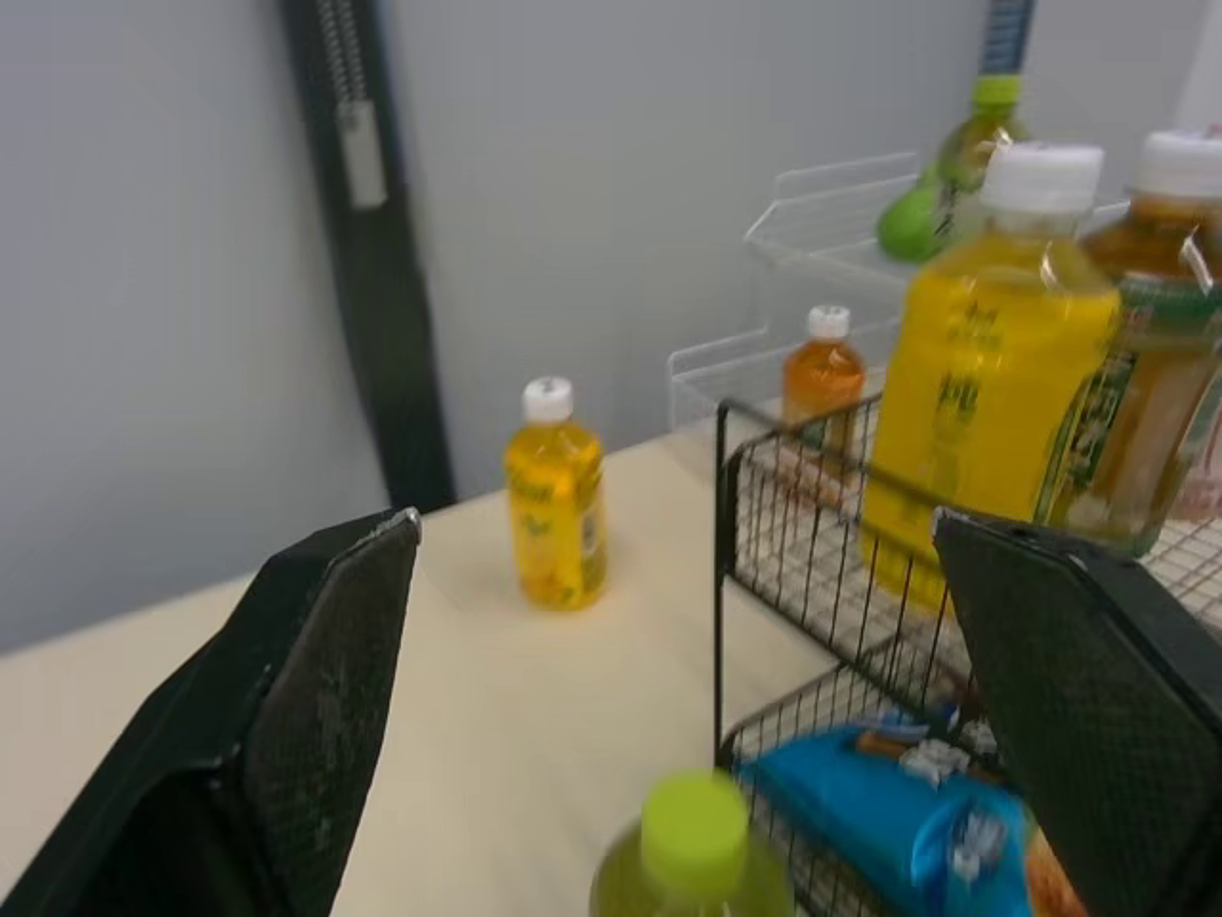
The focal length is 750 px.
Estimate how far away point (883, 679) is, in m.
0.245
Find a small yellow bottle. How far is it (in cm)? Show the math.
Location: (550, 503)
Opposite edges: (549, 376), (560, 609)
Size in the image = √((560 - 549)² + (609 - 376)²) = 233 px
Real size ≈ 15.9 cm
Distance from the camera = focal length · real size / size in the image = 750 · 15.9 / 233 = 51.2 cm
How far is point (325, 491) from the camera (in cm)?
74.3
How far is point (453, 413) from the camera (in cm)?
77.9
